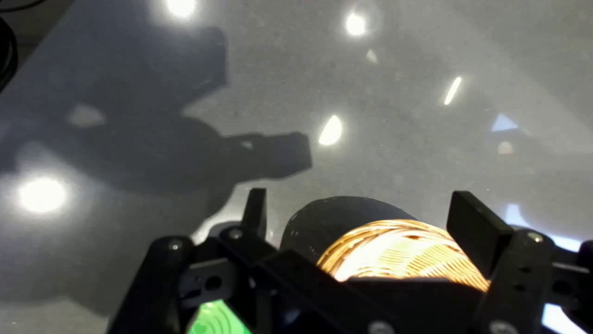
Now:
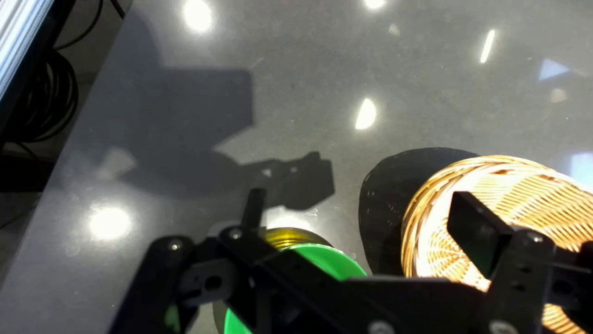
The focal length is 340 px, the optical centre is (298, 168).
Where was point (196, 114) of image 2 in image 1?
[127, 124]
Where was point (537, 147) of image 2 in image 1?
hidden
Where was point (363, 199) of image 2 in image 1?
[286, 238]
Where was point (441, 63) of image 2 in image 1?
[384, 118]
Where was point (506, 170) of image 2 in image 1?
[418, 236]
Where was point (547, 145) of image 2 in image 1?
hidden
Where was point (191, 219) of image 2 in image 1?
[100, 232]
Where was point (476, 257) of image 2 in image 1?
on the gripper
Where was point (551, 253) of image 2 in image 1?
on the gripper
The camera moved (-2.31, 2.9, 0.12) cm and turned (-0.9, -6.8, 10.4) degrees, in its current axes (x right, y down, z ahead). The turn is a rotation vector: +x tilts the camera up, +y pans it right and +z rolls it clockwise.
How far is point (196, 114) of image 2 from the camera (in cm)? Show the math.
Match in image 1: (127, 124)
Lens distortion: small
Corrected for the turn = (127, 124) rotated by (0.9, 6.8, -10.4) degrees = (169, 147)
Parallax in y = 147 - 114 = 33 px
Pixels from centre = 147 - 168 = -21 px
Depth = (focal length * move down - pixels from centre * move ahead) / parallax = (340 * 2.9 - (-21) * 0.12) / 33 = (986 - (-2.52)) / 33 = 988.52 / 33 = 30.0 cm
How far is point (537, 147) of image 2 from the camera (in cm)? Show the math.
Match in image 1: hidden, so can't triangulate
Depth ≈ 36.2 cm
